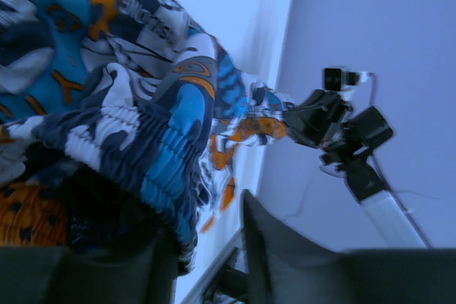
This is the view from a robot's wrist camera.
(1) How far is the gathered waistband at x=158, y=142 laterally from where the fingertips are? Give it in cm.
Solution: Left by 1.8 cm
